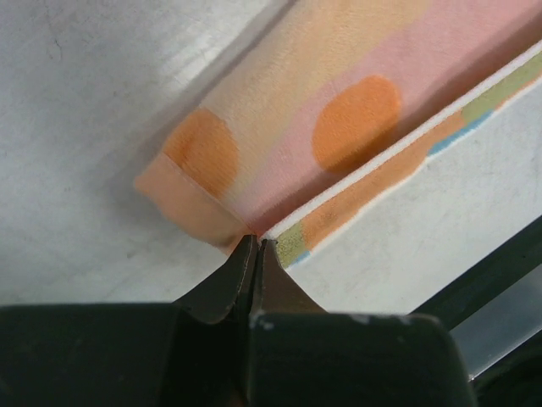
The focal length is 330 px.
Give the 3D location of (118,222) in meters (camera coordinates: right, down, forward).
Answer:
(-0.062, 0.006, 0.136)

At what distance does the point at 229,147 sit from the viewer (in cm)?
13.4

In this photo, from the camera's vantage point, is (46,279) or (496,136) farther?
(496,136)

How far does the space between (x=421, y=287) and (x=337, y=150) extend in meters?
0.208

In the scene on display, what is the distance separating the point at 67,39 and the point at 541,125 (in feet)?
0.916

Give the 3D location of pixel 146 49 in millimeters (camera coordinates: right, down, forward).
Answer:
(-38, -49, 104)

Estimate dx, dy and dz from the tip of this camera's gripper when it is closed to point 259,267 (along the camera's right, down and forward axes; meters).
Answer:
(0.002, 0.002, -0.043)

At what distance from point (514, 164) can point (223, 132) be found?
230 millimetres

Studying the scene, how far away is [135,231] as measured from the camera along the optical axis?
0.465ft

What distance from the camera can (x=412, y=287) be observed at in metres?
0.295

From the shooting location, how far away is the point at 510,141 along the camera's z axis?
0.222 meters

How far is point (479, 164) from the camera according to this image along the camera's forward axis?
0.222 metres

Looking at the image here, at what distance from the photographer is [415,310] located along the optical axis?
0.332 metres

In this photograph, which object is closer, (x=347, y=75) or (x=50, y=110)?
(x=50, y=110)

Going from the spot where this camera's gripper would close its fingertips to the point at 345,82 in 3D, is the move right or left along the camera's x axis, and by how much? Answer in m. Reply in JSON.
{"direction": "right", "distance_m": 0.037}

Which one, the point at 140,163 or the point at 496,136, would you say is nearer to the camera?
the point at 140,163

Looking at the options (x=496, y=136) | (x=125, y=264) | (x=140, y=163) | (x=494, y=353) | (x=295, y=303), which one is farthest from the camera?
(x=494, y=353)

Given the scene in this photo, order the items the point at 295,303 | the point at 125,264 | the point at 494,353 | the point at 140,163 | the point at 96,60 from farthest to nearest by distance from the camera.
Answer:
the point at 494,353, the point at 125,264, the point at 140,163, the point at 96,60, the point at 295,303

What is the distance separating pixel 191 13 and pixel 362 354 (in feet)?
0.356

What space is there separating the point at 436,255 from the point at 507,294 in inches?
9.92

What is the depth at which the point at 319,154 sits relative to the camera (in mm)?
154

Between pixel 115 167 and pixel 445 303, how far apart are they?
1.179 feet

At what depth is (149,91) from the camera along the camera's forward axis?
11.1 centimetres

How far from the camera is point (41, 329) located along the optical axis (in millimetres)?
32

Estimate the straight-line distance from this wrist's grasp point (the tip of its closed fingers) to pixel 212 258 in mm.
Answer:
33

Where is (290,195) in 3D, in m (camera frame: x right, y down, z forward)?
(0.010, -0.006, 0.159)

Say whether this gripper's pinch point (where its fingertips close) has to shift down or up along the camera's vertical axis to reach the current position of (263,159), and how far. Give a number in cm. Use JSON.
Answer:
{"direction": "up", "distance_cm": 3.8}
